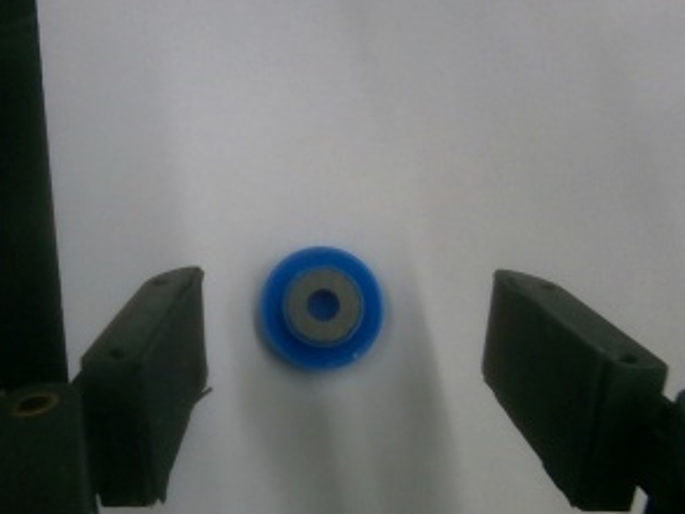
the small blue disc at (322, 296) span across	2.9 cm
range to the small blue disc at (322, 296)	12.4 cm
